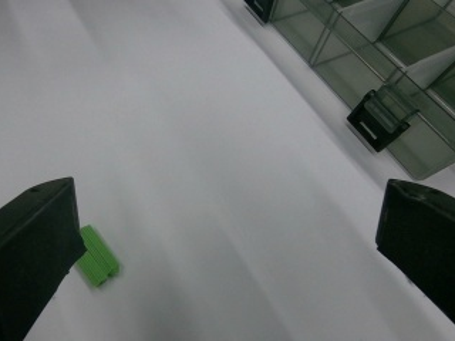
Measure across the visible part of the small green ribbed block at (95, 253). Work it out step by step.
Actual span ≈ 1.4 cm
Edge pixels: (78, 265), (106, 246)
Apparent span = sqrt((106 - 78)^2 + (265 - 246)^2) = 34 px
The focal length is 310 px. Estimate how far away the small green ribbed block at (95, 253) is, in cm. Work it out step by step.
Depth = focal length * actual span / apparent span = 310 * 1.4 / 34 = 12.8 cm
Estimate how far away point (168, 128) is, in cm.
17.4
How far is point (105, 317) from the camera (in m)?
0.129
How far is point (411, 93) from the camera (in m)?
0.147
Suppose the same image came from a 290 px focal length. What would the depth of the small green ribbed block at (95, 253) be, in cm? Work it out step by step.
Depth = focal length * actual span / apparent span = 290 * 1.4 / 34 = 11.9 cm
